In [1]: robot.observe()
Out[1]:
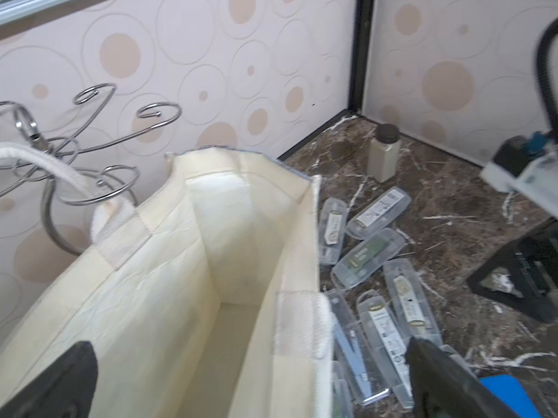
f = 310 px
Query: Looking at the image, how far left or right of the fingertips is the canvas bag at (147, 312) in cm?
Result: 9.9 cm left
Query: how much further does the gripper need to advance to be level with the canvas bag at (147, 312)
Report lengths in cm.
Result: 14.9 cm
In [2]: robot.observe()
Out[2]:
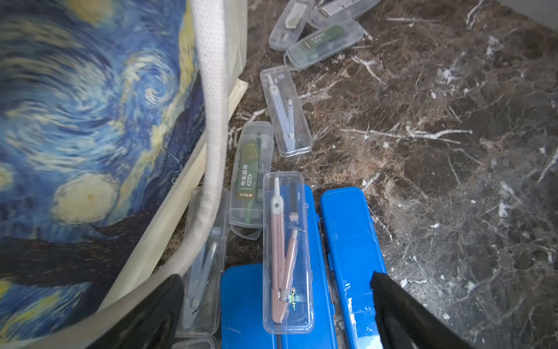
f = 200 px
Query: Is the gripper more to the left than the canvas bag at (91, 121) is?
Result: no
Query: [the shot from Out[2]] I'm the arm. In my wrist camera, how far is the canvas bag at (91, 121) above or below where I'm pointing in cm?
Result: 6.3 cm up
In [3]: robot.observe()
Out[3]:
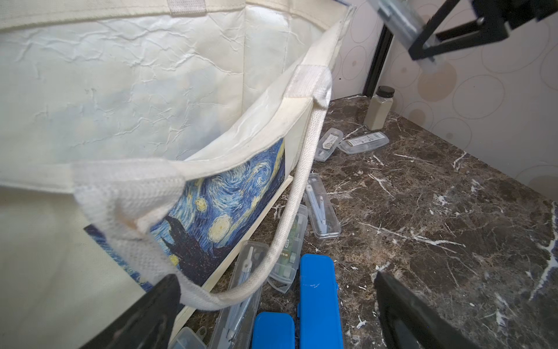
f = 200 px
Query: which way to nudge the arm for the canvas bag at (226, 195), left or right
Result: left
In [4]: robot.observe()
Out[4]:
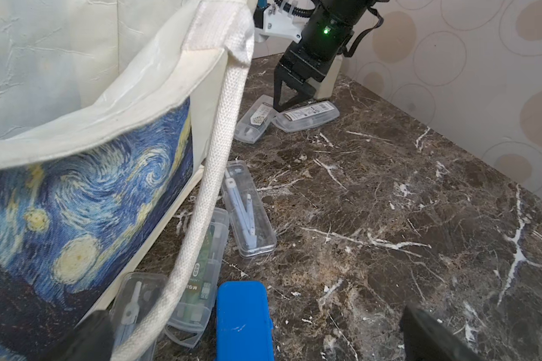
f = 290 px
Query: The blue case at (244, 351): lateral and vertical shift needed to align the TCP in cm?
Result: 1.0 cm left, 16.1 cm down
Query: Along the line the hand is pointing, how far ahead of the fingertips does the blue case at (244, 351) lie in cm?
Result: 9.1 cm
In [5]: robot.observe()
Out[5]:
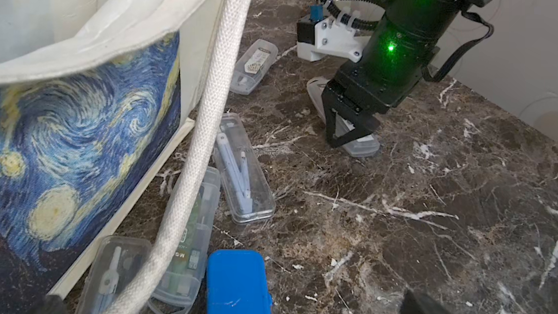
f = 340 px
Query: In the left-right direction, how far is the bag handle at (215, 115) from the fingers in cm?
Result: 1.1 cm left
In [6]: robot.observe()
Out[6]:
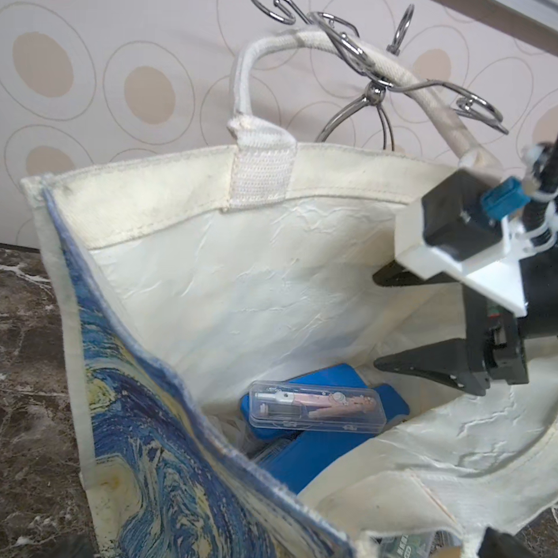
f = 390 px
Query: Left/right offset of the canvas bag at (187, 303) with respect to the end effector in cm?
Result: 5.9 cm left
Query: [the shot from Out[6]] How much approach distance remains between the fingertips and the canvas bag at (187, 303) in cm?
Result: 15.2 cm
